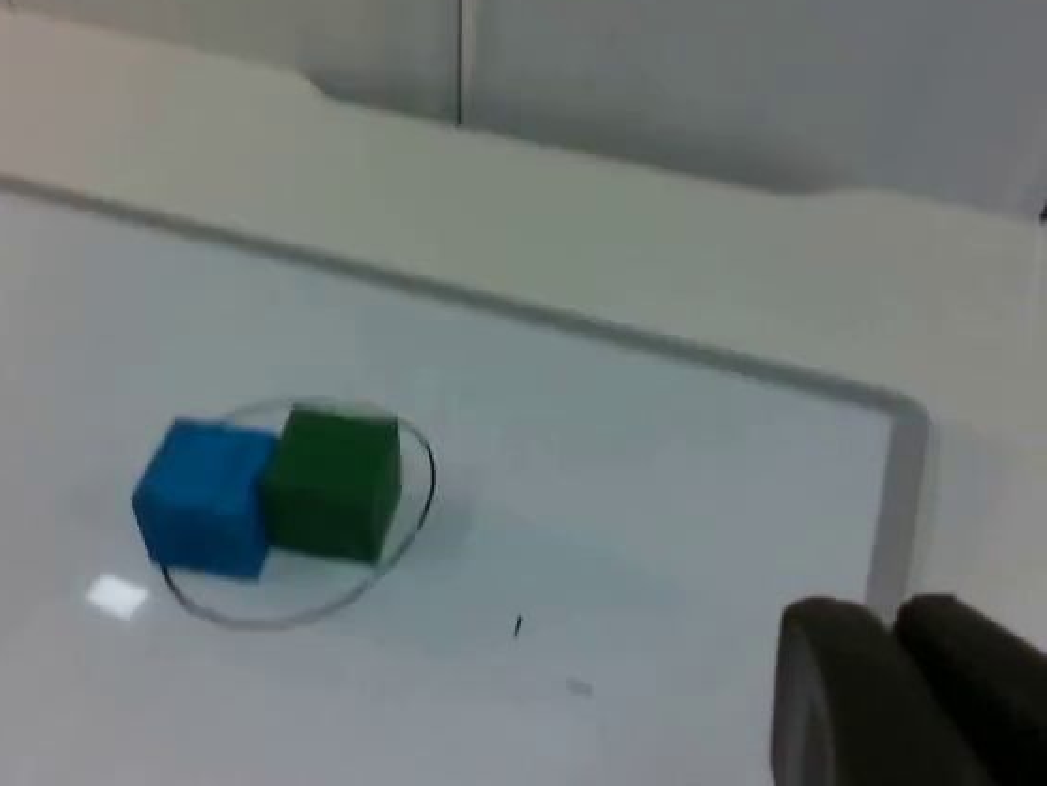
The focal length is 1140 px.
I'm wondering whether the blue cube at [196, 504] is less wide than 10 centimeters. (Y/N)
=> Y.
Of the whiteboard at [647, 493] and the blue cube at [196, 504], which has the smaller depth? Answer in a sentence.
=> The blue cube is closer.
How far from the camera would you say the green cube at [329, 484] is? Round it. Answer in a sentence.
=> It's about 48 centimeters away.
